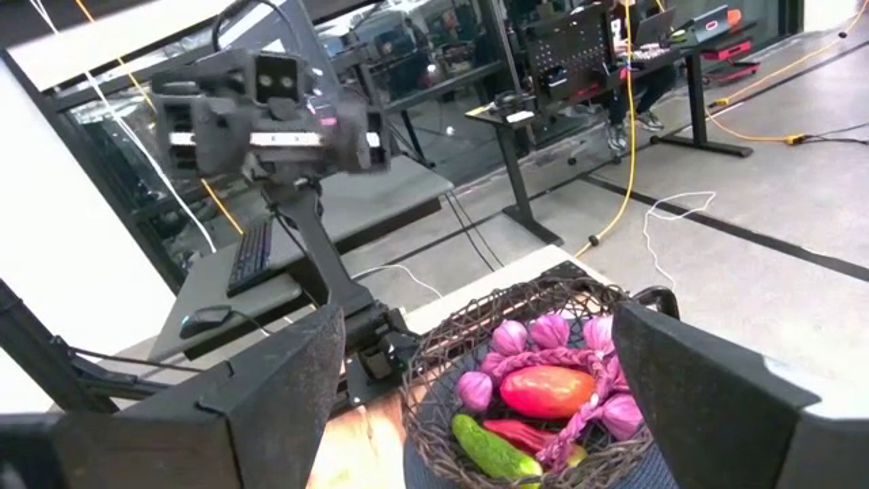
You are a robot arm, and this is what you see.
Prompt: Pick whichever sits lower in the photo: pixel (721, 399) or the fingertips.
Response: Pixel (721, 399).

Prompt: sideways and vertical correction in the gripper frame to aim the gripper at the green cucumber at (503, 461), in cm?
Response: Right by 4.9 centimeters, then down by 30.1 centimeters.

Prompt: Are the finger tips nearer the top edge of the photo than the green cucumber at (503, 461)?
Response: Yes.

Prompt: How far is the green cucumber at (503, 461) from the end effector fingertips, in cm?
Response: About 38.7 centimeters.

